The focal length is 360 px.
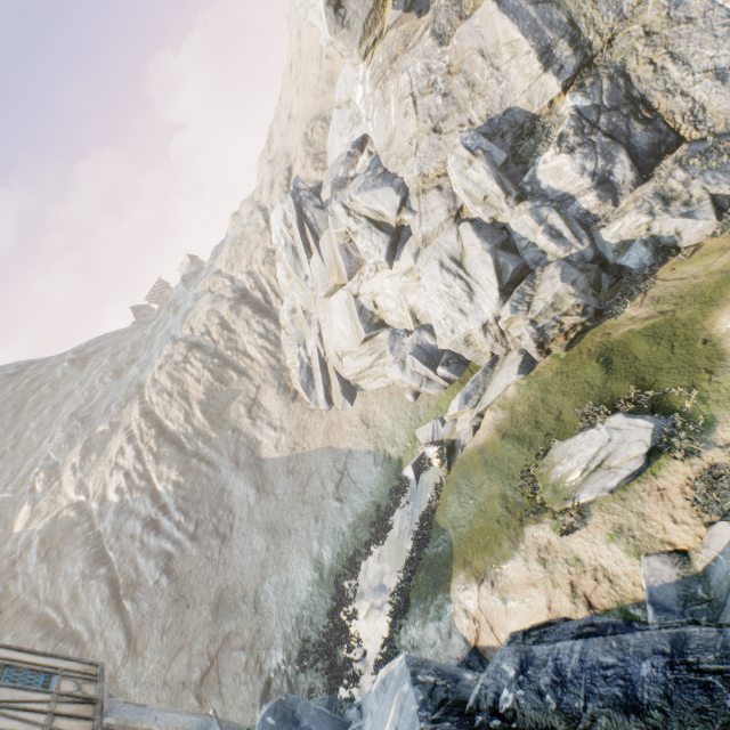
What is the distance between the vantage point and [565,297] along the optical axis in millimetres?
13758

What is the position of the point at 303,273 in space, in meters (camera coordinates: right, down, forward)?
(-4.79, -7.20, 28.62)

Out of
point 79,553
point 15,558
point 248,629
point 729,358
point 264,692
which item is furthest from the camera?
point 15,558

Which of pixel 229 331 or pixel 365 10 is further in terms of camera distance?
pixel 229 331

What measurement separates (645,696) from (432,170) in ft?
66.5

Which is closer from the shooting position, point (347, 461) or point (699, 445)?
point (699, 445)

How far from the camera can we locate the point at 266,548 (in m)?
24.4

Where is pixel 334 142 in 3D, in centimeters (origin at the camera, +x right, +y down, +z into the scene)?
(-262, -1935, 3167)

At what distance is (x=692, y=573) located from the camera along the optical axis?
23.3 feet

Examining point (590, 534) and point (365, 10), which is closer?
point (590, 534)

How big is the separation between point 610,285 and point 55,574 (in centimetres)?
4729

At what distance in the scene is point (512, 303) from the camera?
15.1 m

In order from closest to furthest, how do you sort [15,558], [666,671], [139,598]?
[666,671] < [139,598] < [15,558]

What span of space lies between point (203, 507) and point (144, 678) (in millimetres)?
10515

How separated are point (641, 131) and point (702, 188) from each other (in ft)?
11.3

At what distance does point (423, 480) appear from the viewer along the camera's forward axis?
18.2m

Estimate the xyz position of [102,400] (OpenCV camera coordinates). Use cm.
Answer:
(-3872, 529, 5375)

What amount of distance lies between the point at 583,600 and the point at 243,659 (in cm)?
1942

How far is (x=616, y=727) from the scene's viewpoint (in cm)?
425

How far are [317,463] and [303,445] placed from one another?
2382 mm

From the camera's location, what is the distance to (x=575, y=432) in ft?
38.7

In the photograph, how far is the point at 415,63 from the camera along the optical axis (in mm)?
18375

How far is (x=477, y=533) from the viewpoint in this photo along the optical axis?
13469mm
